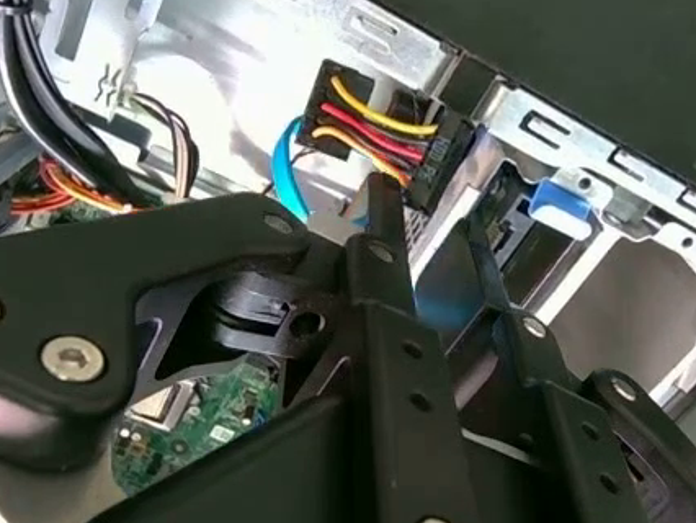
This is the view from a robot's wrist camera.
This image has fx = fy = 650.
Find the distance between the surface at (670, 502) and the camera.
It's 102 millimeters away.

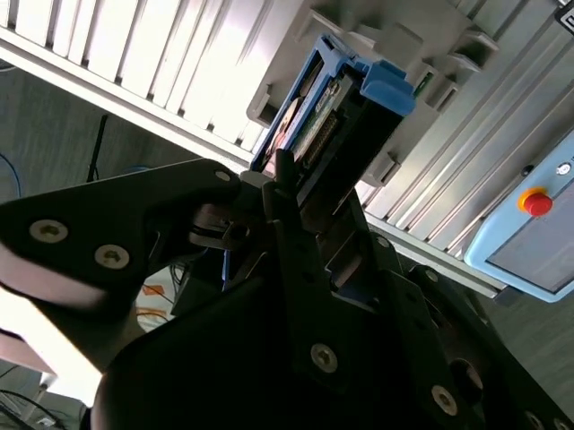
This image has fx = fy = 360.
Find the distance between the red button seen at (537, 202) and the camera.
It's 437 millimeters away.

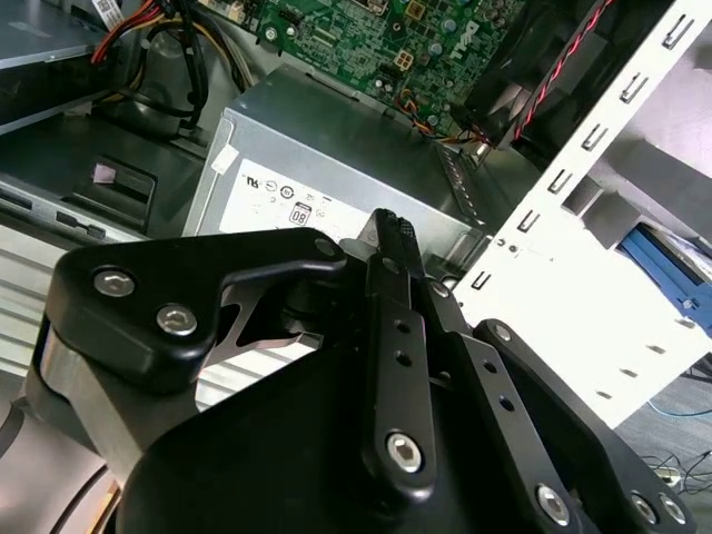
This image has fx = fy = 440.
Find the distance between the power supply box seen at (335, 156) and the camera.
It's 209 millimeters away.

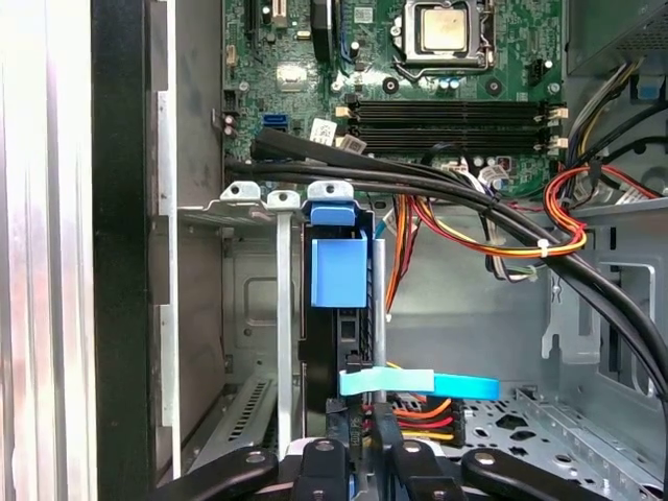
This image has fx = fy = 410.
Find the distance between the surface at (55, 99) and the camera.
It's 312 millimeters away.

